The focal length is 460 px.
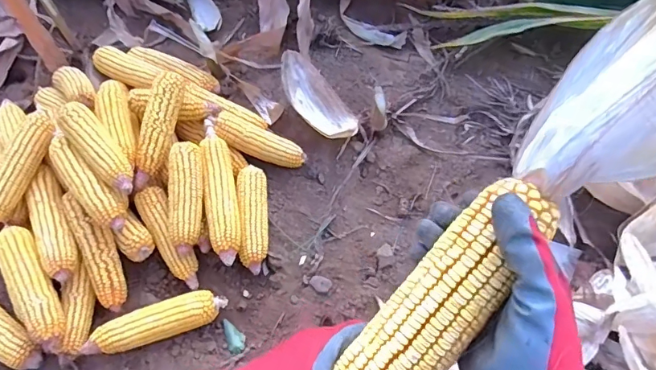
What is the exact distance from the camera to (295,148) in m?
0.88

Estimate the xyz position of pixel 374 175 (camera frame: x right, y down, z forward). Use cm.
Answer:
(9.0, -1.8, 88.8)

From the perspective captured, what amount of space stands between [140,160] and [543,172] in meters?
0.67

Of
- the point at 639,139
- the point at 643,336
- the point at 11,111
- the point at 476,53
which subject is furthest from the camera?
the point at 476,53

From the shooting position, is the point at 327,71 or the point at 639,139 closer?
the point at 639,139

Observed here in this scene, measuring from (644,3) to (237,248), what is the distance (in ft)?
2.07

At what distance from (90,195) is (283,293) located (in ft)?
1.14

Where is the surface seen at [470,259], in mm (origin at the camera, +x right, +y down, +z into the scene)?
(85, 44, 274)

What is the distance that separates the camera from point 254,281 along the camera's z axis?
31.68 inches

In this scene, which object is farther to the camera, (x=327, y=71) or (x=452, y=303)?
(x=327, y=71)

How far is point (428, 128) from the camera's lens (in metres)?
0.94

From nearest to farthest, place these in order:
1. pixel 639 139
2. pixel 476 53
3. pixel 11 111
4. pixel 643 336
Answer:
pixel 639 139, pixel 643 336, pixel 11 111, pixel 476 53

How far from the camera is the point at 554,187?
0.28 meters

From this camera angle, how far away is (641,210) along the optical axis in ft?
2.57

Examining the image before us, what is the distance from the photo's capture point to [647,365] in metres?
0.65

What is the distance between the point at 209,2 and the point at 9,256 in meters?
0.71

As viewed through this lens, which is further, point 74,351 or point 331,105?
point 331,105

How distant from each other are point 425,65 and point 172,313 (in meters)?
0.72

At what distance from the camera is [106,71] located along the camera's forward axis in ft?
3.15

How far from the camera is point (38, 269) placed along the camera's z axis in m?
0.70

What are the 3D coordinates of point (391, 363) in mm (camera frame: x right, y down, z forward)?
(38, 106, 273)

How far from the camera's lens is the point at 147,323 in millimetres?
705

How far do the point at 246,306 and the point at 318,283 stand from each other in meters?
0.13
